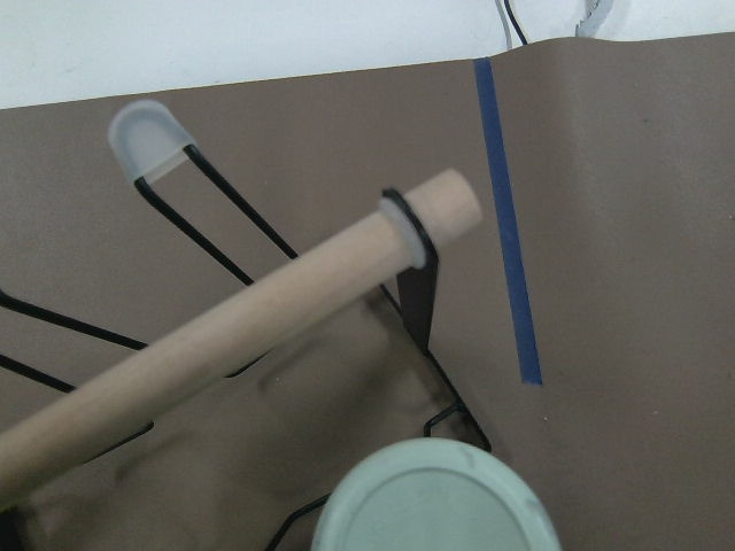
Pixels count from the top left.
What's the distance from my viewpoint to pixel (229, 503)?
approximately 26.9 centimetres
Of the two, pixel (446, 219) and pixel (541, 326), which is closest to the camera?
pixel (446, 219)
what depth is pixel (501, 526) at
approximately 12.1 centimetres
Depth of pixel (378, 176) from the viewer?
approximately 31.3 centimetres
Is pixel (377, 489) more remote from the camera than pixel (10, 296)?
no
distance from pixel (446, 219) to pixel (501, 526)?
approximately 7.1 centimetres
Tell me the distance between pixel (541, 326) and pixel (229, 503).
approximately 18.5 centimetres
